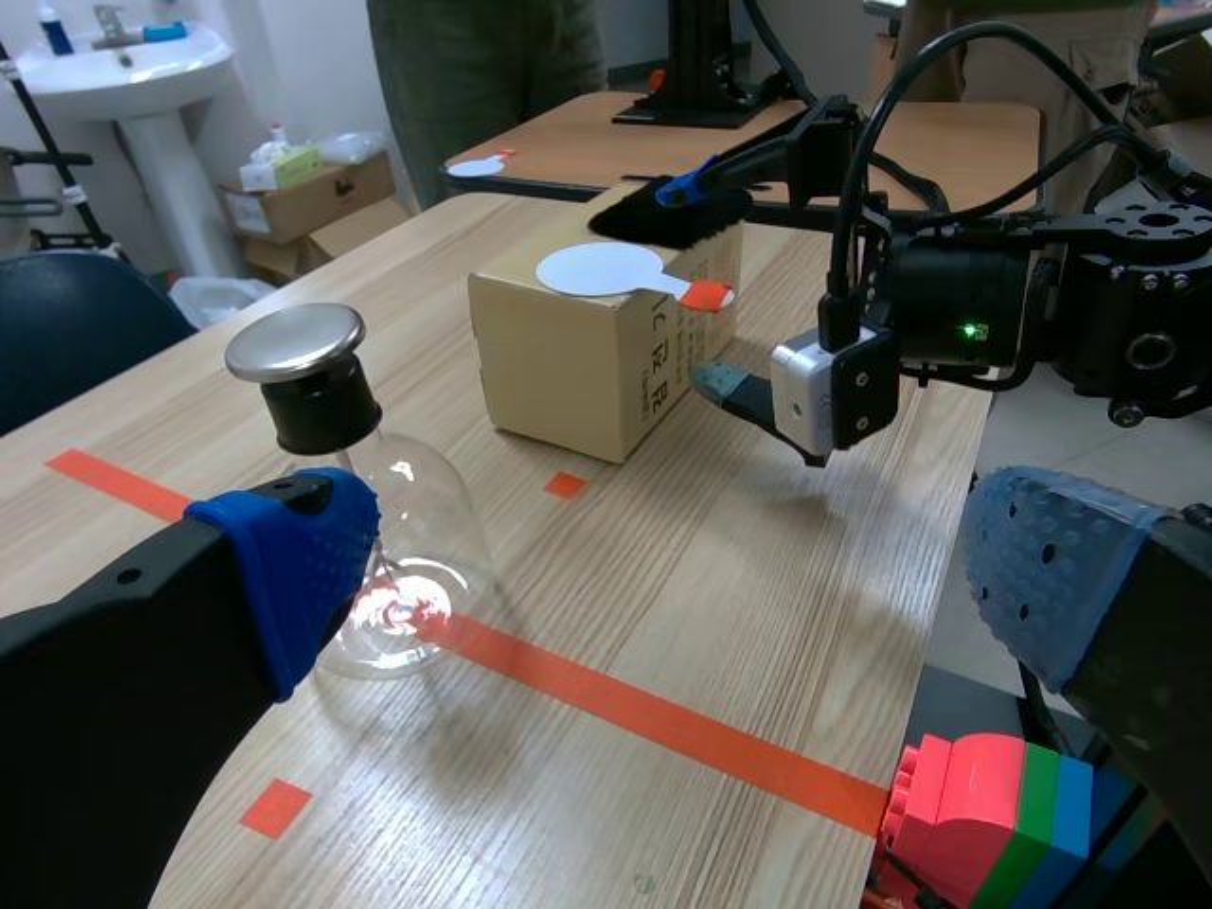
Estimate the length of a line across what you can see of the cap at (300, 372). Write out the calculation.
Real size ≈ 5.5 cm
Opposite edges: (288, 309), (317, 454)
Size in pixels = √((317 − 288)² + (454 − 309)²) = 148 px
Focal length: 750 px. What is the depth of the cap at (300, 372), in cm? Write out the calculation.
Distance from the camera = focal length × real size ÷ size in pixels = 750 × 5.5 ÷ 148 = 27.9 cm
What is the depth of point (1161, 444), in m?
1.561
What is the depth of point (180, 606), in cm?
7.4
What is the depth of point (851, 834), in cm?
26.7
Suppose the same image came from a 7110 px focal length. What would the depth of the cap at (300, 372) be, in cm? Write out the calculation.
Distance from the camera = focal length × real size ÷ size in pixels = 7110 × 5.5 ÷ 148 = 264.2 cm
